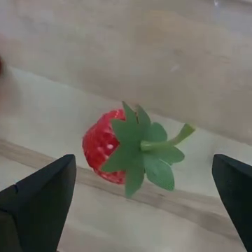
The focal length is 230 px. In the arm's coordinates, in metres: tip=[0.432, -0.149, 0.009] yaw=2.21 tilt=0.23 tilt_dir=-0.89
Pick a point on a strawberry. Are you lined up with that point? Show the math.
Strawberry: at (117, 149)
Where the gripper would land: (152, 163)
Gap right in the image ~ -0.010 m
Gap up in the image ~ 0.017 m
Image right, in the arm's axes = (cos(yaw), sin(yaw)) = (cos(2.21), sin(2.21)) = (-0.597, 0.803)
Image up, in the arm's axes = (-sin(yaw), cos(yaw)) = (-0.803, -0.597)
Move = gap right * image right + gap up * image up = -0.010 * (-0.597, 0.803) + 0.017 * (-0.803, -0.597) = (-0.008, -0.018) m
Goal = tip + move = (0.432, -0.149) + (-0.008, -0.018) = (0.424, -0.167) m
Length of the move = sqrt((-0.008)**2 + (-0.018)**2) = 0.01970 m
Lined up (within 0.02 m)? 0.01970 < 0.02, so yes
